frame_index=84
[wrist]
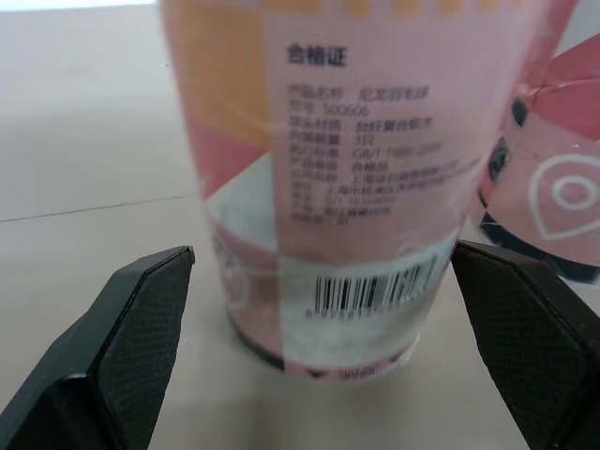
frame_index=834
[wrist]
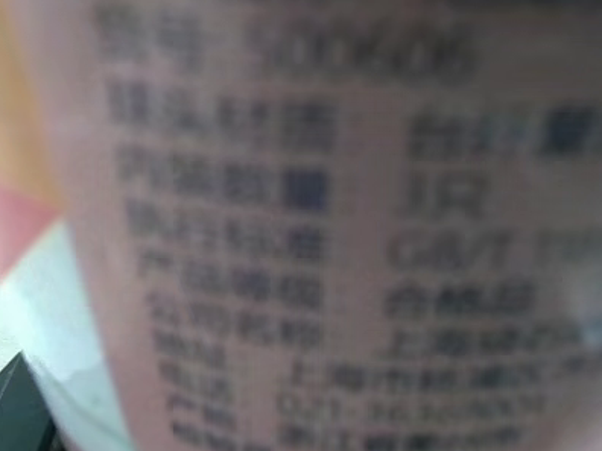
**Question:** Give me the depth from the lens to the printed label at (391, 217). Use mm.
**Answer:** about 44 mm

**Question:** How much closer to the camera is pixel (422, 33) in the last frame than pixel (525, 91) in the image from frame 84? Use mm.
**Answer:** 70 mm

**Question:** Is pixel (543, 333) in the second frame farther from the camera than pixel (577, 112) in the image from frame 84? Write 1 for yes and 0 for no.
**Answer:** 0

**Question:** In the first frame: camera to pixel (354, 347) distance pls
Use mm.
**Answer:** about 89 mm

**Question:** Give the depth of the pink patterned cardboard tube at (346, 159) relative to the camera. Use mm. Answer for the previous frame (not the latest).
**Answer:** about 56 mm

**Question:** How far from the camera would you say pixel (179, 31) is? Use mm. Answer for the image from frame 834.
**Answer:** about 40 mm

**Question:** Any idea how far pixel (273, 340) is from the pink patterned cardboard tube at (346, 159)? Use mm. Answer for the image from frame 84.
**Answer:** about 56 mm

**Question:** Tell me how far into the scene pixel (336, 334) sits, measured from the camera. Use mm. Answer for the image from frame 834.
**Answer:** about 48 mm

